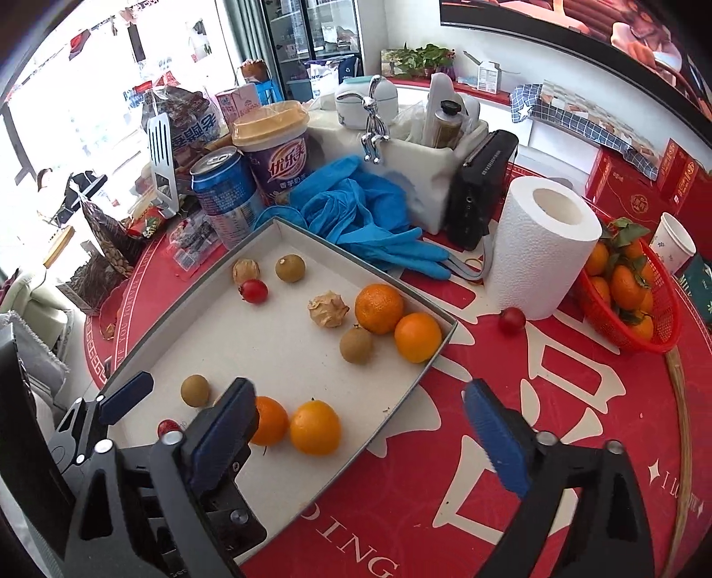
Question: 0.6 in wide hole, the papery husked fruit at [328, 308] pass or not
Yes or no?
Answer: No

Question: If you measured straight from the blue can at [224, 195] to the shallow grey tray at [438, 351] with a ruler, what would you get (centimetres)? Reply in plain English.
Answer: The distance from the blue can at [224, 195] to the shallow grey tray at [438, 351] is 23.2 cm.

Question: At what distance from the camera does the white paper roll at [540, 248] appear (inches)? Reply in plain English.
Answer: The camera sees the white paper roll at [540, 248] at a depth of 5.9 in.

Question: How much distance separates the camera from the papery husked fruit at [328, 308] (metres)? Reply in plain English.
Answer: From the lens, the papery husked fruit at [328, 308] is about 0.203 m away.

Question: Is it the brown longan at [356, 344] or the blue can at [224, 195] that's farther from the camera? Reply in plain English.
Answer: Of the brown longan at [356, 344] and the blue can at [224, 195], the camera is farther from the blue can.

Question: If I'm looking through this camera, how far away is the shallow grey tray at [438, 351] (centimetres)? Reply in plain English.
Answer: The range from the camera to the shallow grey tray at [438, 351] is 17.3 cm.

